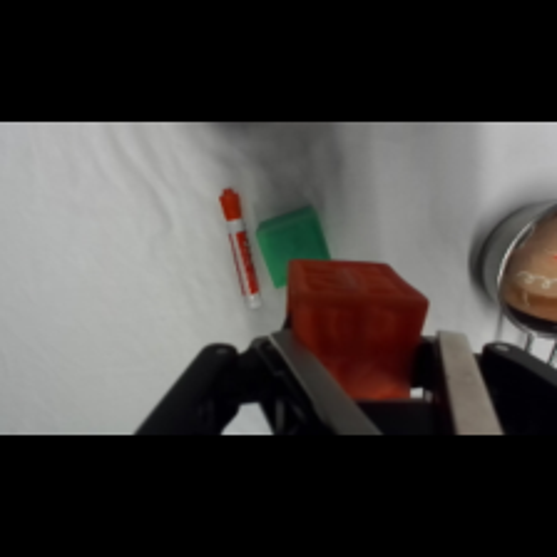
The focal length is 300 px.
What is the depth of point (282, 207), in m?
0.294
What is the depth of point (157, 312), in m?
0.332
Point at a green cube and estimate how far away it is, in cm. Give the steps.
Location: (294, 237)
Edge pixels: (265, 256), (321, 236)
Size in the image = √((321 - 265)² + (256 - 236)²) = 59 px
Physical size ≈ 5.0 cm
Depth = focal length × physical size / size in the image = 300 × 5.0 / 59 = 25.4 cm
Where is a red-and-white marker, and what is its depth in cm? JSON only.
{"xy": [239, 244], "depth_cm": 29.3}
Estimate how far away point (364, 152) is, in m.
0.277
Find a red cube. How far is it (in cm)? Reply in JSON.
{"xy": [356, 326], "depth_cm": 11.3}
